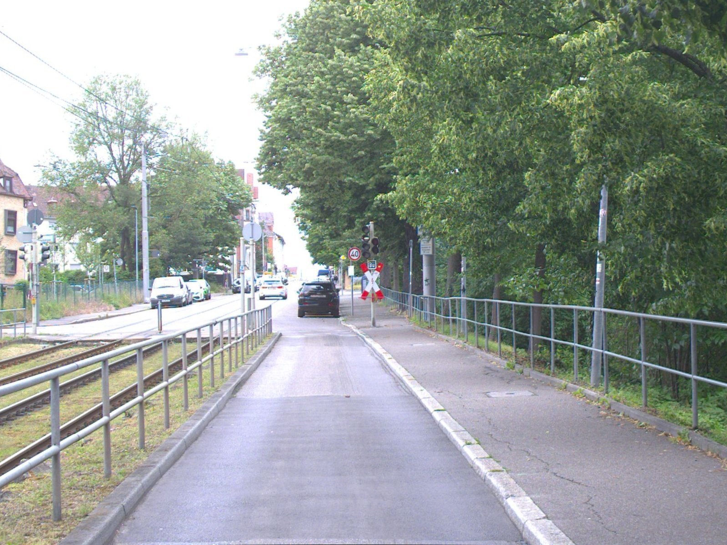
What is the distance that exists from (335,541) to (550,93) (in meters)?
6.73

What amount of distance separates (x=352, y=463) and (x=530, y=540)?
3.70 metres

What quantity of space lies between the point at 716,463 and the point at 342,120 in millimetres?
32421

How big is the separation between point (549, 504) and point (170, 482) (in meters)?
2.95

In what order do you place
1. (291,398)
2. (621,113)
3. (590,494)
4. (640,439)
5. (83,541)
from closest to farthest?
(83,541), (590,494), (621,113), (640,439), (291,398)

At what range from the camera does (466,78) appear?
14.7 meters

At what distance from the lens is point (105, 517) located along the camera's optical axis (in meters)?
9.25

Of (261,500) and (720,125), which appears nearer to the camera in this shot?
(261,500)

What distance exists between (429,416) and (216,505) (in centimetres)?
686

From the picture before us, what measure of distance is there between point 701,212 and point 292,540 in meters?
4.82

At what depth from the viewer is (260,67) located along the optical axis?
62.2 m

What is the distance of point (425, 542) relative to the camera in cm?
898

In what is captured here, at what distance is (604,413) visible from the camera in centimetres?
1570

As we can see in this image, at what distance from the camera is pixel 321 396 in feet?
67.0

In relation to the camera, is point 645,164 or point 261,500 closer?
point 261,500

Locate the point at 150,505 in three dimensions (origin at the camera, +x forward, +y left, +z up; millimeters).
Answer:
(10130, 1392, -1509)

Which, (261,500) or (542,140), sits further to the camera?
(542,140)

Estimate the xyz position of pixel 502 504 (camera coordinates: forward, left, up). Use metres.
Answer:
(10.41, -0.92, -1.54)

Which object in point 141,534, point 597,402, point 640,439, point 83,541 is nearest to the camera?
point 83,541

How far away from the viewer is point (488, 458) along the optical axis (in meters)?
12.3

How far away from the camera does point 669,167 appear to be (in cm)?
1170

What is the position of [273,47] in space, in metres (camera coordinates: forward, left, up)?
(62.50, 3.62, 9.01)

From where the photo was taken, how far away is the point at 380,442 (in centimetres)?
1422
